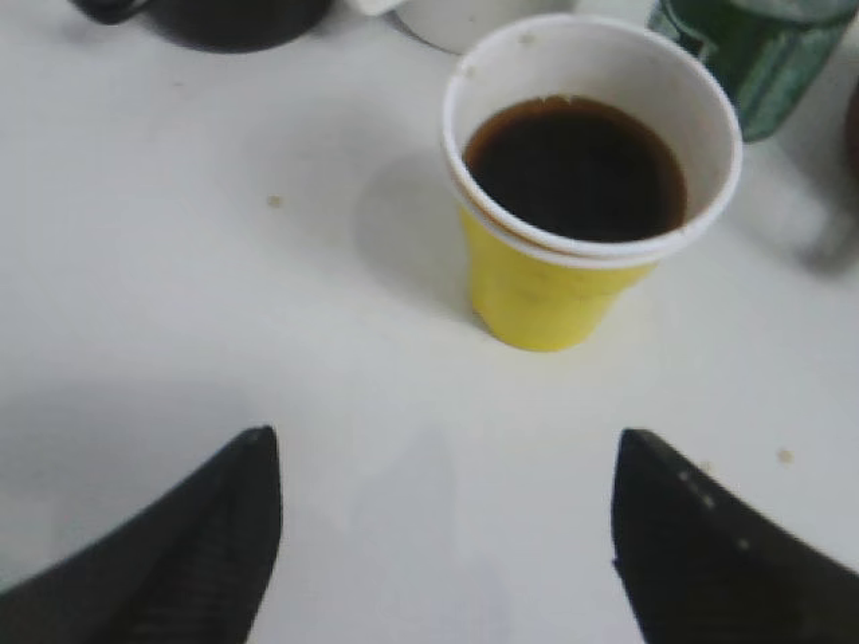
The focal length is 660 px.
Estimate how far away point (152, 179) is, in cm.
25.0
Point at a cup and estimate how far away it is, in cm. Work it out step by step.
Position in the image: (544, 287)
Edges: (468, 54), (655, 265)
Apparent size = √((655 - 468)² + (265 - 54)²) = 282 px
Physical size ≈ 7.5 cm
Distance from the camera = focal length × physical size / apparent size = 660 × 7.5 / 282 = 17.6 cm
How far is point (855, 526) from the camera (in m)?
0.200
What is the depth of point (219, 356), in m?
0.218
